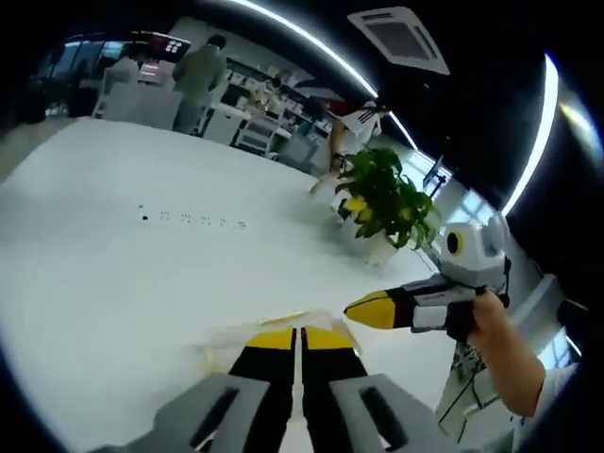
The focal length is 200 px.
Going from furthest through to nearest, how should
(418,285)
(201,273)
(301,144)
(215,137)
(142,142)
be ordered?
1. (301,144)
2. (215,137)
3. (142,142)
4. (201,273)
5. (418,285)

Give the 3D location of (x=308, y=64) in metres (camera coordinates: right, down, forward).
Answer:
(0.256, -4.603, 3.946)

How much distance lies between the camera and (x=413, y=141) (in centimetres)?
431.7

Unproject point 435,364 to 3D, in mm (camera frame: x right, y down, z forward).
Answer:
(376, 358, 359)

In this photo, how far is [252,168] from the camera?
29.15 inches

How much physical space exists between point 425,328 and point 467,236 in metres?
0.096

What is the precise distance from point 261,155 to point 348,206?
2.653 meters

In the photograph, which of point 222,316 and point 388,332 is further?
point 388,332

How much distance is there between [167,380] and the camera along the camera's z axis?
130mm

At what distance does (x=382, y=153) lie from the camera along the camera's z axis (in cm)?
55.6

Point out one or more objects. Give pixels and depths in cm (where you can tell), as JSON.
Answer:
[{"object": "clear plastic food container", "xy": [233, 337]}, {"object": "yellow latch", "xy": [283, 318]}, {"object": "potted plant", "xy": [385, 201], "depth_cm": 49.2}, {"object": "white table", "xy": [142, 274], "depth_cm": 20.6}]

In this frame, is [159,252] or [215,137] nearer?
[159,252]

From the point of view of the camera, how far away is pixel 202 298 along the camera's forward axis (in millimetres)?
240

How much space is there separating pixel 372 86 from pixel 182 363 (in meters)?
4.984

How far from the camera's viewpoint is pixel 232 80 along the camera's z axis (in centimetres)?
351.4

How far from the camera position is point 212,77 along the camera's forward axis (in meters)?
1.403

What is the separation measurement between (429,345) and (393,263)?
391 mm

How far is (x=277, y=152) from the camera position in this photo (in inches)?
105.24
